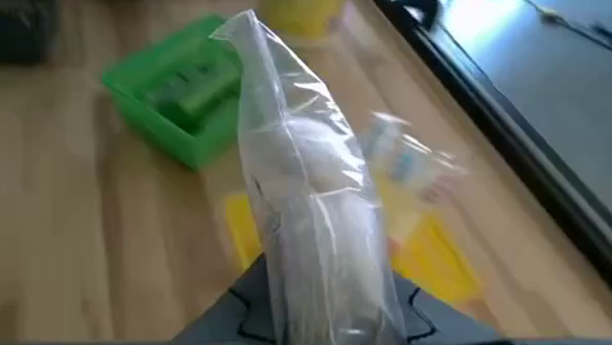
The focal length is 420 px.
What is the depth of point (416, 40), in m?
0.557
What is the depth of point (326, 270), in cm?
7.6
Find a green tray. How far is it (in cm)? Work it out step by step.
Position in the image: (162, 109)
Opposite edges: (158, 42), (217, 153)
Size in the image = √((217 − 158)² + (153 − 42)²) = 126 px
Physical size ≈ 11.9 cm
Depth = focal length × physical size ÷ size in the image = 420 × 11.9 ÷ 126 = 39.7 cm
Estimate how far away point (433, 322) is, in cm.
6.3
